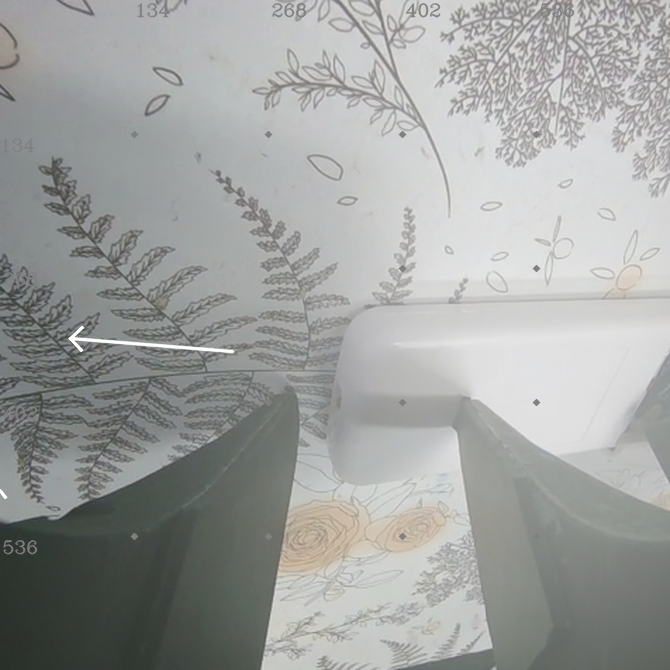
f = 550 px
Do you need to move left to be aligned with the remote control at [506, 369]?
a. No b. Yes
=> a. No
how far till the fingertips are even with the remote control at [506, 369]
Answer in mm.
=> 7 mm
